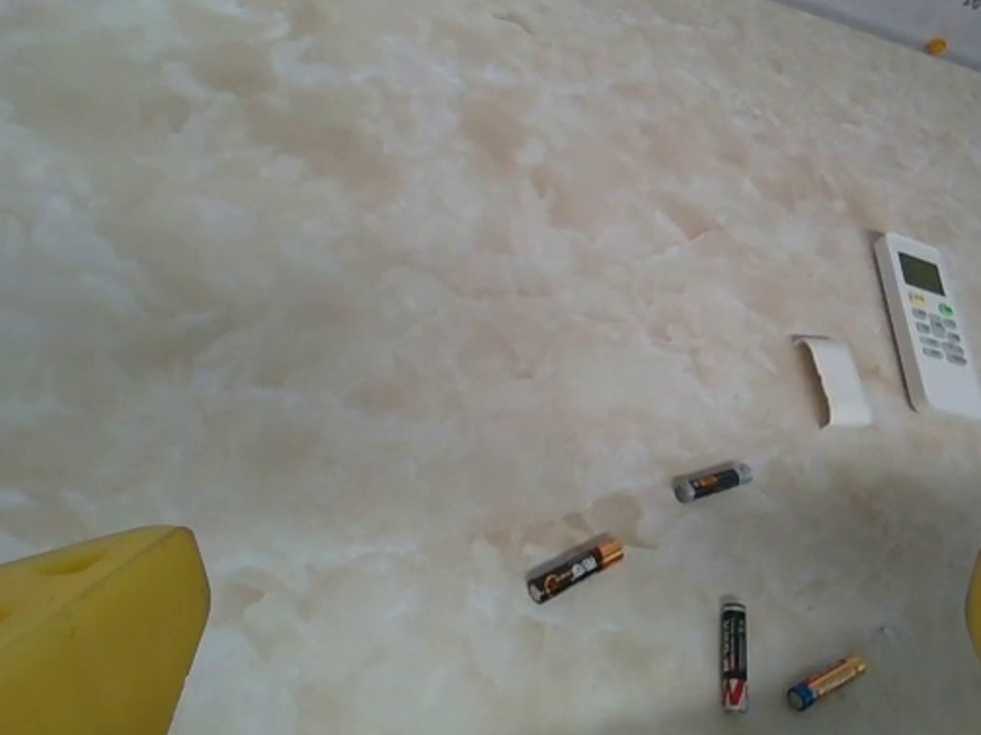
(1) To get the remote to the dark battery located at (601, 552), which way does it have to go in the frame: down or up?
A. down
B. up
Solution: A.
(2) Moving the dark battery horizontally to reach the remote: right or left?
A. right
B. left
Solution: A.
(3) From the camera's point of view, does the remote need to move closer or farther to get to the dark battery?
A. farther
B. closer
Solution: B.
